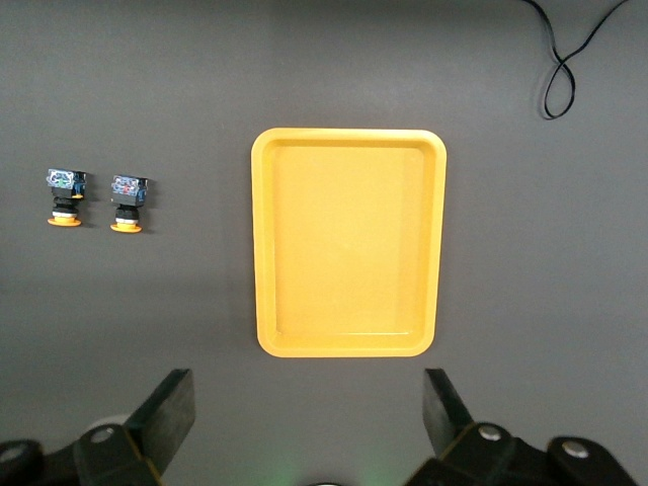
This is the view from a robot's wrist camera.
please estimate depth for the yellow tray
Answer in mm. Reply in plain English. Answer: 581 mm or so.
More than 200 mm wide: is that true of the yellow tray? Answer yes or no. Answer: Yes
